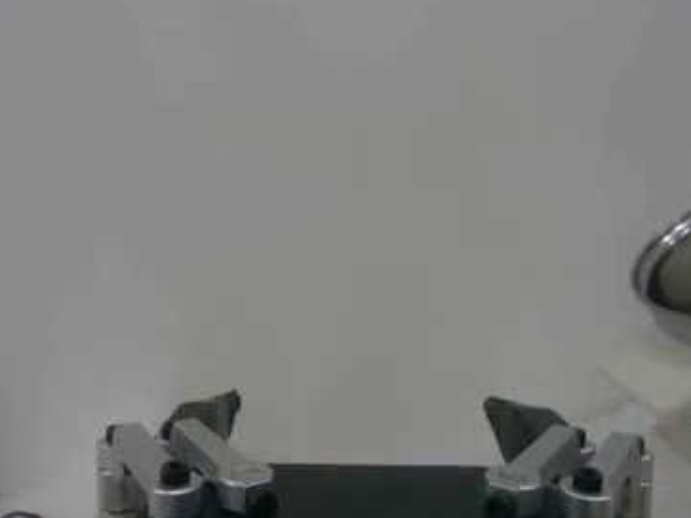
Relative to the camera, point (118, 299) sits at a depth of 67.2cm.
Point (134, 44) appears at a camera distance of 62.8cm.
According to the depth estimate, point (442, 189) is 64.7cm from the camera.
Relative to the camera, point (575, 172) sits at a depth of 64.2cm.
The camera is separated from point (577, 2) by 61.3cm.
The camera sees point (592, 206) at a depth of 64.8cm.
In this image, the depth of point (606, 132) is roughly 63.5cm.
